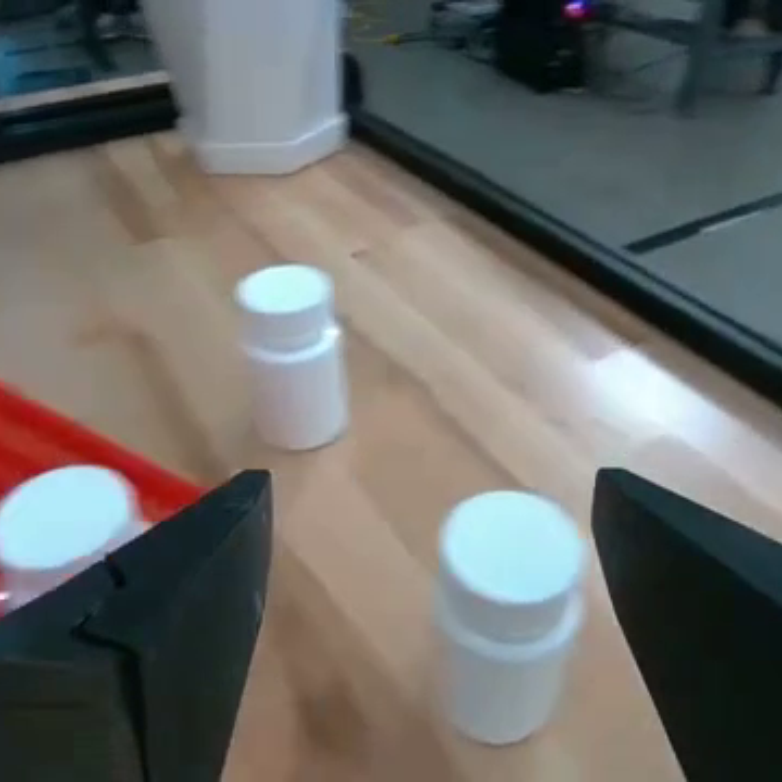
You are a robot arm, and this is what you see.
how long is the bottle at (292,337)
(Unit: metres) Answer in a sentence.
The span of the bottle at (292,337) along its longest direction is 0.077 m.
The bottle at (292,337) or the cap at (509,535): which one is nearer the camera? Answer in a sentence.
Between the cap at (509,535) and the bottle at (292,337), the nearer to the camera turns out to be the cap.
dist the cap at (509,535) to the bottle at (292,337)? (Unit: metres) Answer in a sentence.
The distance from the cap at (509,535) to the bottle at (292,337) is 0.126 m.
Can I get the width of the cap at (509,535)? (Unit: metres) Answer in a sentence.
Measured across, the cap at (509,535) comes to 0.034 m.
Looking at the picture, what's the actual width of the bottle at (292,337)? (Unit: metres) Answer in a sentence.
The real width of the bottle at (292,337) is roughly 0.036 m.
